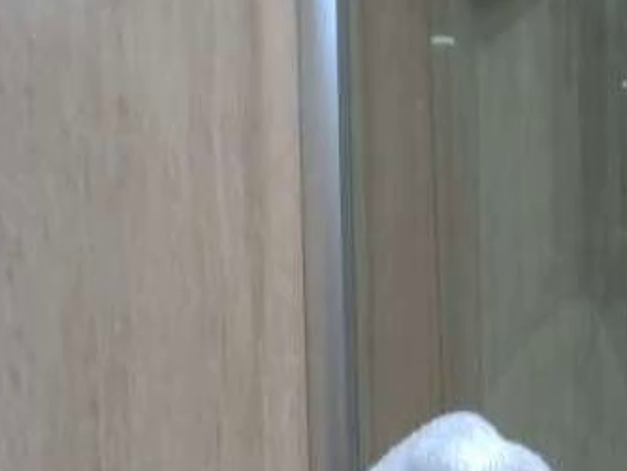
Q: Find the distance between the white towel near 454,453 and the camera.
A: 19.2 cm.
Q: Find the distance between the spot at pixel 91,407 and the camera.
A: 37.6 cm.
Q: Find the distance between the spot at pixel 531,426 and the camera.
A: 53.1 cm.
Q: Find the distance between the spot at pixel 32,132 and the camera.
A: 35.5 cm.
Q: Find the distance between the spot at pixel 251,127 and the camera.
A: 53.4 cm.
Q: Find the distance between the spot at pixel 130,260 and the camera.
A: 40.9 cm.
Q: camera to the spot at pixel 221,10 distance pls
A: 50.7 cm.
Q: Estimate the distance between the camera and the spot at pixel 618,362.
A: 50.1 cm.
